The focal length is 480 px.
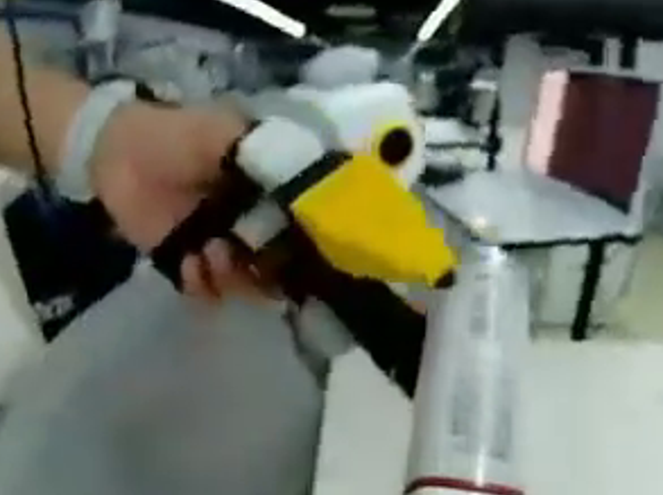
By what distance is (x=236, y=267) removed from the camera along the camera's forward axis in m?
0.226

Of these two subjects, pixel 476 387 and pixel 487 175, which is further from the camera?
pixel 487 175

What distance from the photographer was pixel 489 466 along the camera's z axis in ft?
0.331

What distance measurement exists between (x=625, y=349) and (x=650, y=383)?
82 mm

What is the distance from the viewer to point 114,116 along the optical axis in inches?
9.57

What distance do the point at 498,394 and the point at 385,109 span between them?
154 mm

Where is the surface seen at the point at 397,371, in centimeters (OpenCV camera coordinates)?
(2.4, 4.6, 17.2)

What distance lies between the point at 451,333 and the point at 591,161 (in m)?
0.713

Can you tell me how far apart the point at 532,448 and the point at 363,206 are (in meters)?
0.363

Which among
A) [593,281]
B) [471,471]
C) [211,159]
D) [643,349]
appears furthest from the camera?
[593,281]

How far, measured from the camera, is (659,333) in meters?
1.921

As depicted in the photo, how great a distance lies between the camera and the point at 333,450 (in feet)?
1.326

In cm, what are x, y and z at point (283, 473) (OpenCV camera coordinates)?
(-4.7, 18.4, 36.8)

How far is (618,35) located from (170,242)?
25.35 inches

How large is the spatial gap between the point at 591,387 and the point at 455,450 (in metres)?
0.464

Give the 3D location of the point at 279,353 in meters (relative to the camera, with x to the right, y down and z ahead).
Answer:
(-0.050, 0.096, 0.434)

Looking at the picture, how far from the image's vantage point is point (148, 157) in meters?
0.239

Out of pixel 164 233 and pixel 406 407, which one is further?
pixel 406 407

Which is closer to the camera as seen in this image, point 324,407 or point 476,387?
point 476,387

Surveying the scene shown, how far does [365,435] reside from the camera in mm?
423

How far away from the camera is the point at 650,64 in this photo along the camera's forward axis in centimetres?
333.4

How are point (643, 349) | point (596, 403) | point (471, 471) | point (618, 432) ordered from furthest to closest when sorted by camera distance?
point (643, 349) → point (596, 403) → point (618, 432) → point (471, 471)

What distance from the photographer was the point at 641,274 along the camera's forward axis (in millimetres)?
2602
